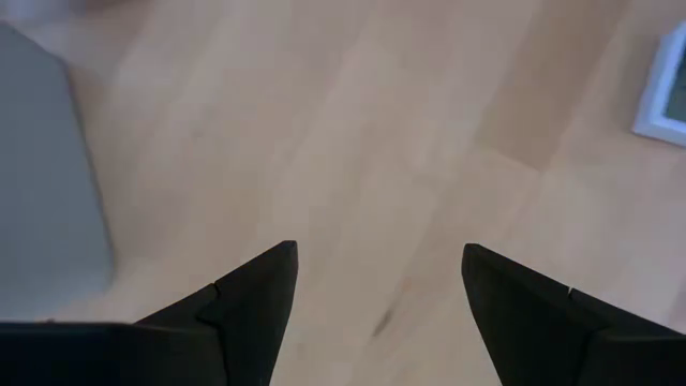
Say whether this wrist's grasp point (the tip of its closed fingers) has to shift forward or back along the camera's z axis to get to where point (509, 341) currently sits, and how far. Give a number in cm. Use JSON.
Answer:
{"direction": "back", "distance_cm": 3.0}

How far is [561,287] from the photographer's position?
7.4 cm

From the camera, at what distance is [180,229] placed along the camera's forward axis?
224 mm

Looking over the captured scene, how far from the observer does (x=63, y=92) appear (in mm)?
231

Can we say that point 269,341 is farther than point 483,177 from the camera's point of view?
No

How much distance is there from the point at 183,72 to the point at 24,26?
0.128m

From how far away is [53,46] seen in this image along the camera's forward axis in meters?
0.245

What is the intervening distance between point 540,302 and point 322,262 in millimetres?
156

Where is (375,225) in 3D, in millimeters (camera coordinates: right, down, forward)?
(18, 18, 213)

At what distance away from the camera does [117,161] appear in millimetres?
233

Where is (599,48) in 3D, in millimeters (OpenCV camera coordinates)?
(154, -90, 209)

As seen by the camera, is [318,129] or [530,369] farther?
[318,129]

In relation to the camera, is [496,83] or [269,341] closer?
[269,341]

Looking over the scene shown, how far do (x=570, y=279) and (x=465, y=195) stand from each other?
7.6 cm

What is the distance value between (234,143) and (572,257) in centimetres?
21.8

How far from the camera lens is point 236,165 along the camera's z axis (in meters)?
0.224

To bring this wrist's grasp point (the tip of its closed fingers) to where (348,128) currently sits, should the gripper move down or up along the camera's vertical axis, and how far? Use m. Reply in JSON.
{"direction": "up", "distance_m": 0.062}

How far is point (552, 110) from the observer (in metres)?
0.208

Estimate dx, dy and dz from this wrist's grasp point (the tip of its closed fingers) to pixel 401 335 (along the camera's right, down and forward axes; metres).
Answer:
(0.023, 0.063, 0.096)

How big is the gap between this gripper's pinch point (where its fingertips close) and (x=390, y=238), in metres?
0.103

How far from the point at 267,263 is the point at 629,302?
8.49 inches

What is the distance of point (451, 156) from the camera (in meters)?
0.212

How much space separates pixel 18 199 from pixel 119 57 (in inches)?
4.70

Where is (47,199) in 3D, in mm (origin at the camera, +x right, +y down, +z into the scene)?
(-165, 2, 189)

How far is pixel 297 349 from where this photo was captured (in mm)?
211
